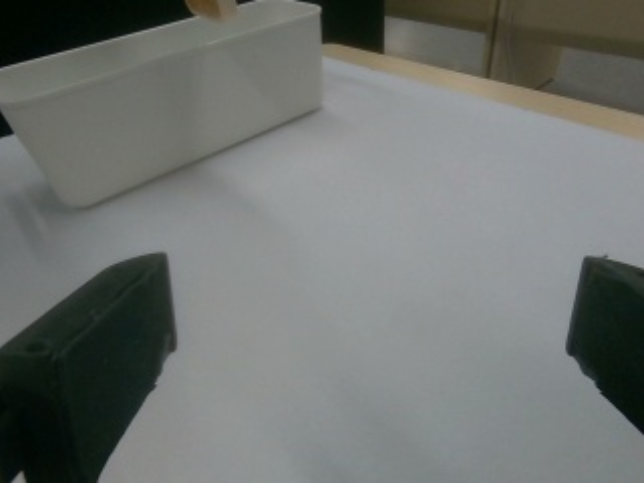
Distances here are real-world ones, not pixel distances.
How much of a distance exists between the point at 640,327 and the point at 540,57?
232.5 centimetres

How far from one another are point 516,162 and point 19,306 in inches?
14.61

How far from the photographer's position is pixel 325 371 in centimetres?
22.1

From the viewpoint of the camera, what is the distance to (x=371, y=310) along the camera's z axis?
0.813 ft

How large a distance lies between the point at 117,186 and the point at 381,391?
10.83 inches

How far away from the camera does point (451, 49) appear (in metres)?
2.529

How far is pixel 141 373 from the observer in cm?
7.7

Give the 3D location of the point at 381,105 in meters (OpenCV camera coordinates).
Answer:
(0.062, -0.142, 0.455)

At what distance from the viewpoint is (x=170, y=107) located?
35.4cm

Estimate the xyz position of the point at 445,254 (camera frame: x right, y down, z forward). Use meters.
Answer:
(0.079, 0.008, 0.277)

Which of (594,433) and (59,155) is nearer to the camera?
(594,433)

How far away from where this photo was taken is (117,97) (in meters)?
0.327

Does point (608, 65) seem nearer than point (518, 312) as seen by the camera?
No

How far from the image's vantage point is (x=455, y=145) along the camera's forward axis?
1.241ft

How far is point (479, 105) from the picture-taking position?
43.3cm

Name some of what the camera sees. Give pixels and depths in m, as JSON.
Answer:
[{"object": "bin", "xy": [155, 99], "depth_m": 0.345}]

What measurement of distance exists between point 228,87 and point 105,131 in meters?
0.106

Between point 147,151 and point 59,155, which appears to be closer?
point 59,155
